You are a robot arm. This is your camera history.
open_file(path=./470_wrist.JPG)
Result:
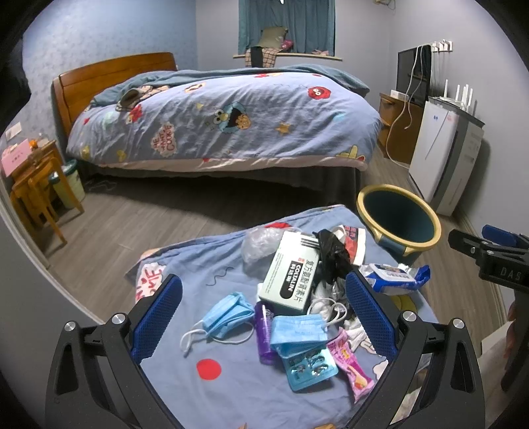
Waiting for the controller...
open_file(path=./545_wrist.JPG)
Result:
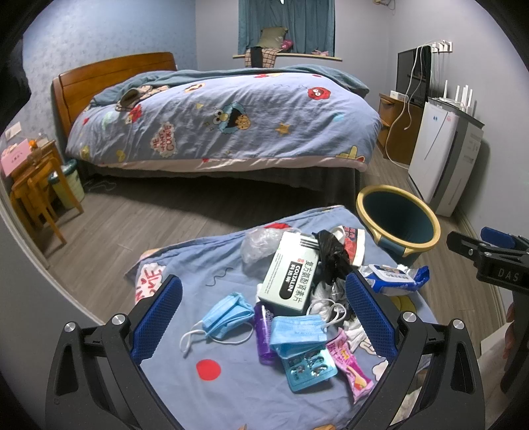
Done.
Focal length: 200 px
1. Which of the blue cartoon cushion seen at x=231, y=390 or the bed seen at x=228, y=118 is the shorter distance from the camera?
blue cartoon cushion
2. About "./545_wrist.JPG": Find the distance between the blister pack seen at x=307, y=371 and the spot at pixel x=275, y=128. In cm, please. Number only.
64.1
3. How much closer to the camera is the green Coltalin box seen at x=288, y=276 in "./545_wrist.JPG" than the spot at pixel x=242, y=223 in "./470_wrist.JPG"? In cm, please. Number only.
50.7
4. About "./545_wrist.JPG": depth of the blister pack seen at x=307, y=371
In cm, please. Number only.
21.0
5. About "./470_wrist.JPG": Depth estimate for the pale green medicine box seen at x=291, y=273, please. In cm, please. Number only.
30.5
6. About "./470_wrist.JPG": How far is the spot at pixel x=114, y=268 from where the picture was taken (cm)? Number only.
62.4
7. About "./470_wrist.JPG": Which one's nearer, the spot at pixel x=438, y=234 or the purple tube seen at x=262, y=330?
purple tube seen at x=262, y=330
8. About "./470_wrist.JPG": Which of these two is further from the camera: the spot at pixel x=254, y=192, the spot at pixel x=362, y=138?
spot at pixel x=254, y=192
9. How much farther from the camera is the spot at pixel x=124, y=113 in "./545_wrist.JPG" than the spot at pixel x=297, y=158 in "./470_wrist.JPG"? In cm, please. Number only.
21.9
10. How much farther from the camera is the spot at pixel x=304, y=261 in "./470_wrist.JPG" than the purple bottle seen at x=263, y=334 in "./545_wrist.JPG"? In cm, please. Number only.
5.8
